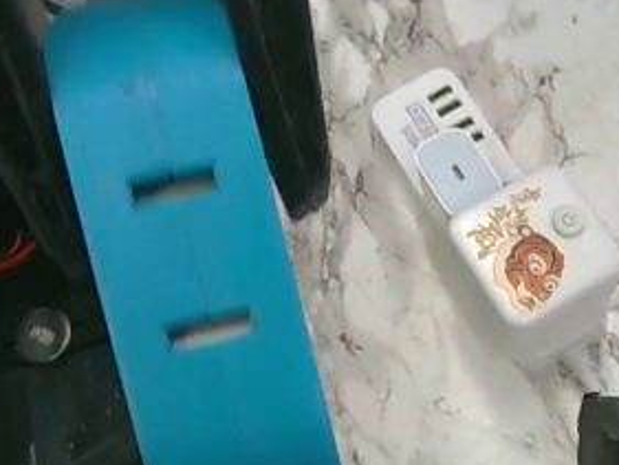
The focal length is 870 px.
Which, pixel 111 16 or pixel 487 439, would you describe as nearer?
pixel 111 16

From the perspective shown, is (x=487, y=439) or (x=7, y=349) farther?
(x=7, y=349)

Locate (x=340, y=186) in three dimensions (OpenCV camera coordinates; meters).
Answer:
(0.018, -0.024, 0.471)

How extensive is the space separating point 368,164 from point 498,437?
16.3 centimetres

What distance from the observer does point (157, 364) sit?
76 mm

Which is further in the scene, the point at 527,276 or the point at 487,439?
the point at 487,439

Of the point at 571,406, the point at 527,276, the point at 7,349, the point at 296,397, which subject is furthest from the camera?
the point at 7,349

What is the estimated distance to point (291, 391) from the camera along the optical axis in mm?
77

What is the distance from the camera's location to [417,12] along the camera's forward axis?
1.643 feet

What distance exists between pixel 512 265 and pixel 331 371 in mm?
133

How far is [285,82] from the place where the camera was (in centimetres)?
8.2

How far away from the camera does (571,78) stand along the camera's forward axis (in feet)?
1.510

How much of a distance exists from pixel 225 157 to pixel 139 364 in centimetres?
1.9

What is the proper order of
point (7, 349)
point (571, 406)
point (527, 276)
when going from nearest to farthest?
point (527, 276), point (571, 406), point (7, 349)

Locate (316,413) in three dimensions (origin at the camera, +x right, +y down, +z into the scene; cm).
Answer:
(0.1, 1.6, 7.7)

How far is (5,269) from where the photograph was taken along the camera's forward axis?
499 millimetres

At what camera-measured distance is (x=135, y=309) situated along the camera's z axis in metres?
0.076

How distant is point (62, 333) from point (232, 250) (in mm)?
419

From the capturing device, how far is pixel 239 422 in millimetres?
76

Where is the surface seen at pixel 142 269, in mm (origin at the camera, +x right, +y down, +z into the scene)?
(-14, 3, 77)

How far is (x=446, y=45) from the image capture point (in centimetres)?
48.8

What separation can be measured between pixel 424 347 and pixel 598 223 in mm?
123
